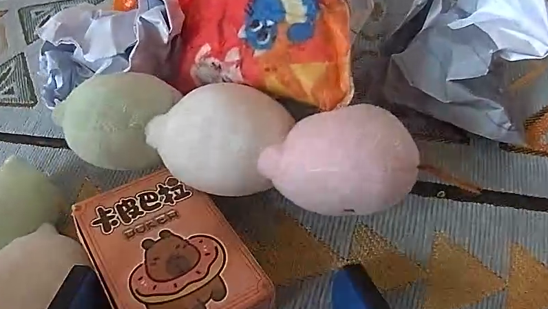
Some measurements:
Of the plush popsicle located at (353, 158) and the orange card box located at (181, 279), the narrower object in reality is the plush popsicle.
If the robot picked up the orange card box located at (181, 279), it would carry it to the plush popsicle by moving it to the right in the frame.
The orange card box located at (181, 279) is the target; the vertical direction the plush popsicle needs to travel in the image is down.
